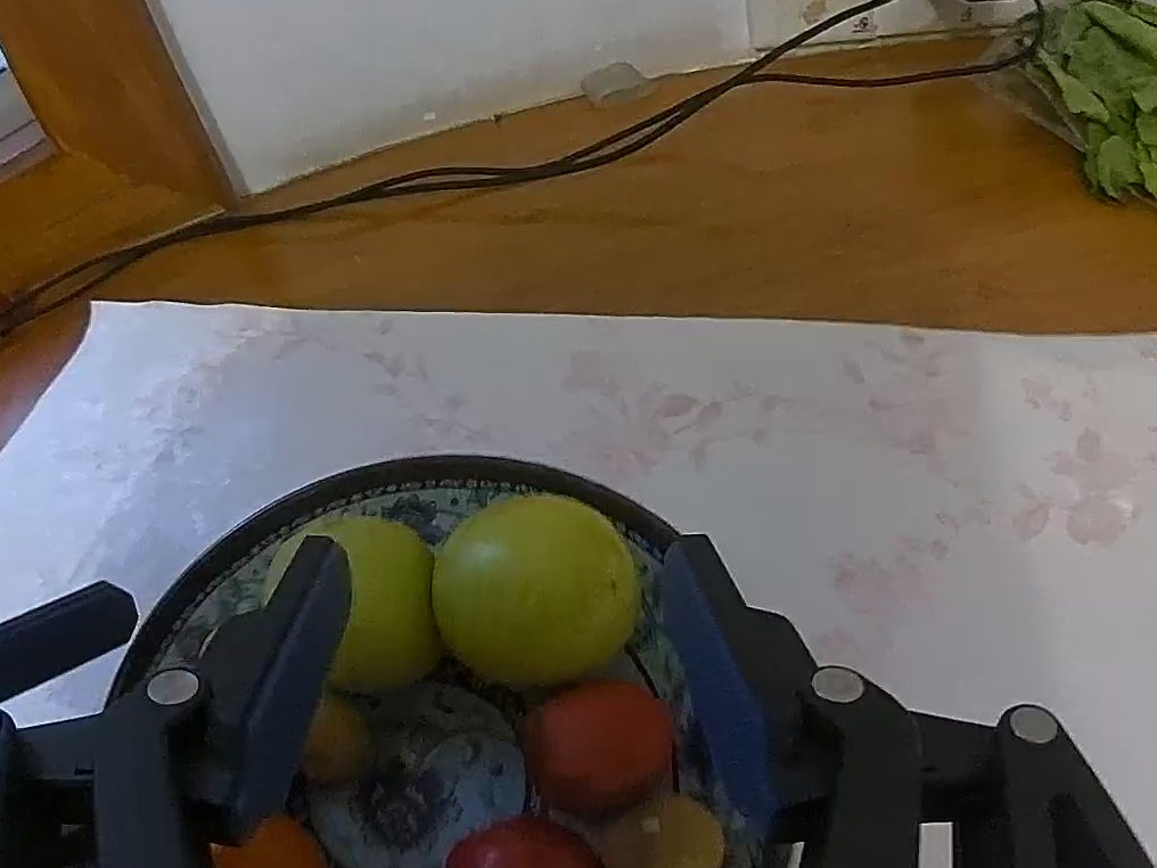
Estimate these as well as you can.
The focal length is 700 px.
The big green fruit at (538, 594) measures 4.2 cm across.
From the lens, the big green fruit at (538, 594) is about 13.4 cm away.
